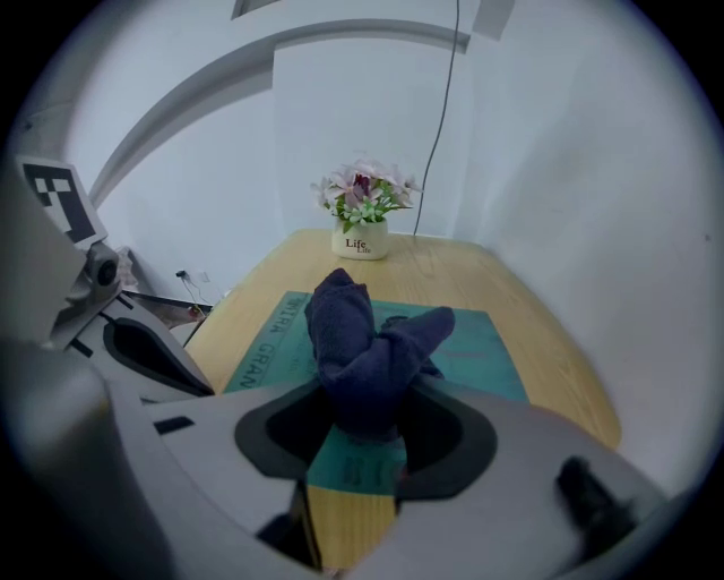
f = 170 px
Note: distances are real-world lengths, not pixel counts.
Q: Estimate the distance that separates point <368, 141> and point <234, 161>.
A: 57.7 cm
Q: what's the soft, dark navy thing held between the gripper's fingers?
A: a piece of cloth
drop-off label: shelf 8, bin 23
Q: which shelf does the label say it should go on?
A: shelf 8
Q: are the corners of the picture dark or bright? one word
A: dark
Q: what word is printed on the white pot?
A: life
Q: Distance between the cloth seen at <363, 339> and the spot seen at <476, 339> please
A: 13.4 cm
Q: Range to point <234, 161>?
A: 52.3 cm
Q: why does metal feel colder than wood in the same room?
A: metal conducts heat away from your hand faster than wood does.
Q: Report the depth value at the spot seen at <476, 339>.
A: 15.8 cm
